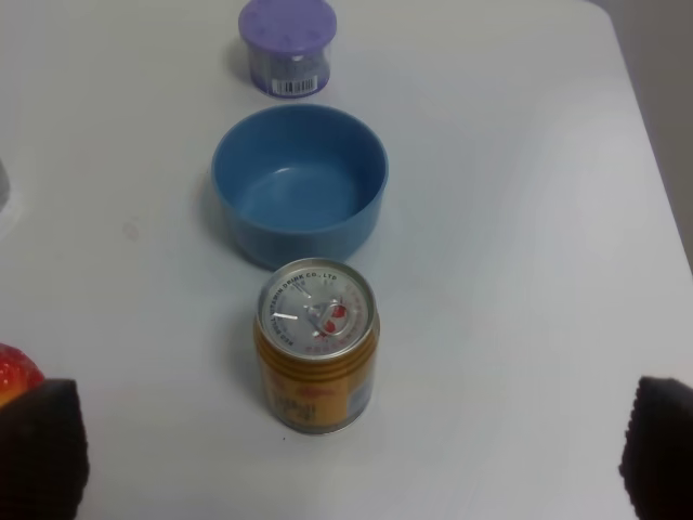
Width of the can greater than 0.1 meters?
nope
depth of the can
~0.309 meters
